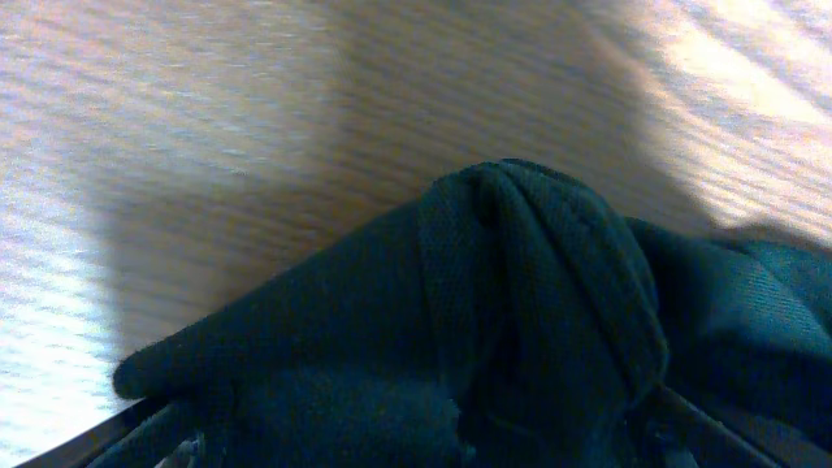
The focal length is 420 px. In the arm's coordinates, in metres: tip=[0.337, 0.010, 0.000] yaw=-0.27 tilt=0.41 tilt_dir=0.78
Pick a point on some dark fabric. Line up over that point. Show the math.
Dark fabric: pixel (463, 343)
Spot straight below the gripper: (414, 384)
Gap right in the image ≈ 0.008 m
Gap up in the image ≈ 0.012 m
Image right, in the arm's axes = (cos(yaw), sin(yaw)) = (cos(-0.27), sin(-0.27)) = (0.964, -0.267)
Image up, in the arm's axes = (-sin(yaw), cos(yaw)) = (0.267, 0.964)
Move = gap right · image right + gap up · image up = 0.008 · (0.964, -0.267) + 0.012 · (0.267, 0.964) = (0.011, 0.009) m
Goal = tip + move = (0.337, 0.010) + (0.011, 0.009) = (0.348, 0.019) m
Length of the move = √(0.011² + 0.009²) = 0.014 m
Already lined up (within 0.02 m)? 0.014 < 0.02, so yes
